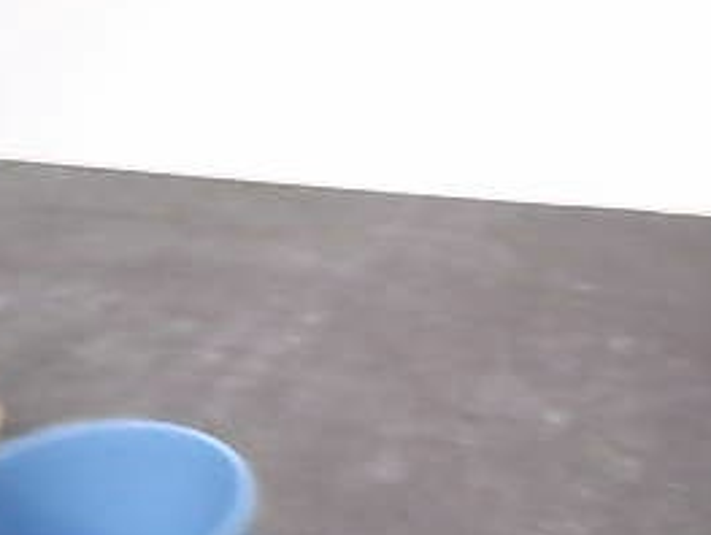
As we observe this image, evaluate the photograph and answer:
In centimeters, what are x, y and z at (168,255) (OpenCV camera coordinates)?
(-11.1, -0.7, 74.2)

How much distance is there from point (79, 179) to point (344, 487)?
17.58 inches

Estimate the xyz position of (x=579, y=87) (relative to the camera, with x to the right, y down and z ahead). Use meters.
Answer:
(0.138, -0.110, 0.761)

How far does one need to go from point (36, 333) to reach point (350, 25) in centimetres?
28.7

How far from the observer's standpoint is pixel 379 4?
2.570ft

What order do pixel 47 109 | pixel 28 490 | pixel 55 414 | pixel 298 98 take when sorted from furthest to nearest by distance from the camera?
1. pixel 47 109
2. pixel 298 98
3. pixel 55 414
4. pixel 28 490

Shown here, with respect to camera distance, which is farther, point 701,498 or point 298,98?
point 298,98

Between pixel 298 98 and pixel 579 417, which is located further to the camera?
pixel 298 98

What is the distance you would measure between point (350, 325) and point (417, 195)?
0.195 meters

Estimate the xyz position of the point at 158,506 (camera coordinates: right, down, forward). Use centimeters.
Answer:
(-5.7, 6.9, 35.1)

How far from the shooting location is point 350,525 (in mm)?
474

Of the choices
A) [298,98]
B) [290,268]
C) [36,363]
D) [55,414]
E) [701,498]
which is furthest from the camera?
[298,98]

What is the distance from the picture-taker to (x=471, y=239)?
745mm

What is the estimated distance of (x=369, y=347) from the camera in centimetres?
61.9

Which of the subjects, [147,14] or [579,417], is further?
[147,14]

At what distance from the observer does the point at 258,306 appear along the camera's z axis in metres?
0.671

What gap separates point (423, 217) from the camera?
0.779 meters

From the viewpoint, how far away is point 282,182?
85.6 cm

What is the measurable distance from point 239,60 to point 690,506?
0.475m

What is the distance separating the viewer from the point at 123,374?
0.609 meters

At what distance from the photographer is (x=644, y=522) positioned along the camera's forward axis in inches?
18.22

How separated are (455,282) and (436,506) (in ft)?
0.734

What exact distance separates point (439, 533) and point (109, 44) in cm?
50.5
